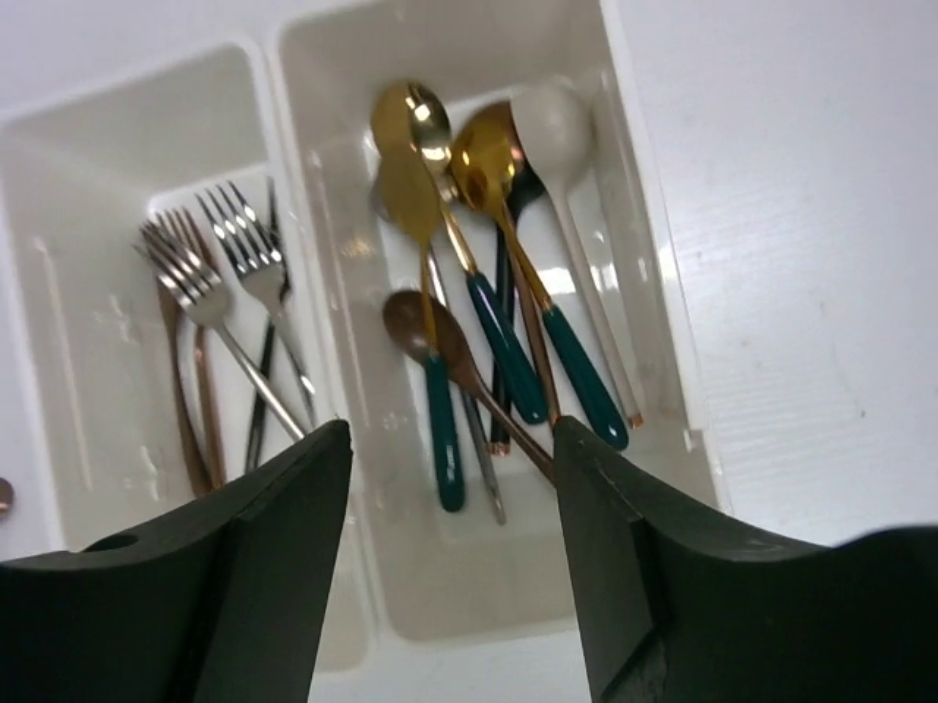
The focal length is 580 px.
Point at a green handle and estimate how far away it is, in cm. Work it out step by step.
Pixel: (447, 465)
Edges: (433, 355), (454, 512)
Size in pixels = sqrt((454 - 433)^2 + (512 - 355)^2) = 158 px
Actual size ≈ 8.3 cm
Distance = focal length * actual size / size in pixels = 580 * 8.3 / 158 = 30.5 cm
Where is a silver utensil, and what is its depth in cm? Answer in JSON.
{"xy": [197, 286], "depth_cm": 31.9}
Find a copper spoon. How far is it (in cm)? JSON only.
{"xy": [402, 314], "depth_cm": 29.1}
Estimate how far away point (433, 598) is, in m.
0.26
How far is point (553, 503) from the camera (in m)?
0.30
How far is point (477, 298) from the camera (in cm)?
30.1
